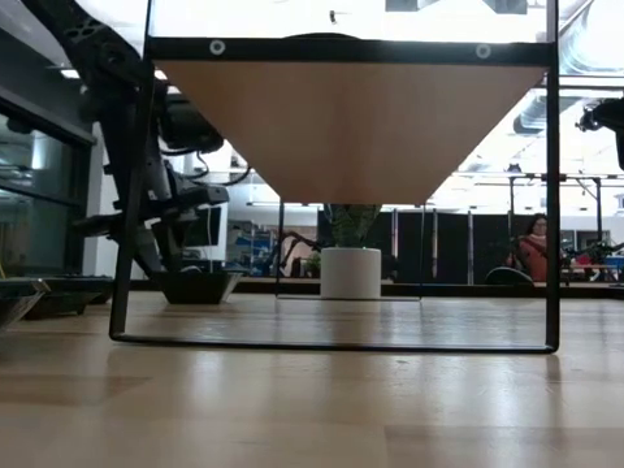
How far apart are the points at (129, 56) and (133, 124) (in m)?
0.073
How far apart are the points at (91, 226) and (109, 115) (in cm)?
12.7
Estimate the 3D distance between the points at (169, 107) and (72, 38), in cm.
11.3
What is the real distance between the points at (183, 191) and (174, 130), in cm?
9.3
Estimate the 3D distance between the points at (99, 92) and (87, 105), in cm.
4.3
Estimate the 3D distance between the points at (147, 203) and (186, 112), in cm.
11.8
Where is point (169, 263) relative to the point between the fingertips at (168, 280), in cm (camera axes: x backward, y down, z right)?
1.6, -2.1, 0.8
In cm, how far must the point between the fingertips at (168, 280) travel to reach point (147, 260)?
3.2
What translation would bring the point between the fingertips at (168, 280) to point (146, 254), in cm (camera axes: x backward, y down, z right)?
0.7, -3.1, -2.3
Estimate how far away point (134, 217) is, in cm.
50.1
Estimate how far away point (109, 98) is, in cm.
50.5
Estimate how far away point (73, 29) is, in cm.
45.7
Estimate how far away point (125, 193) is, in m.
0.473
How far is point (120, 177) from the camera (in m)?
0.473
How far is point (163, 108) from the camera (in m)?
0.506
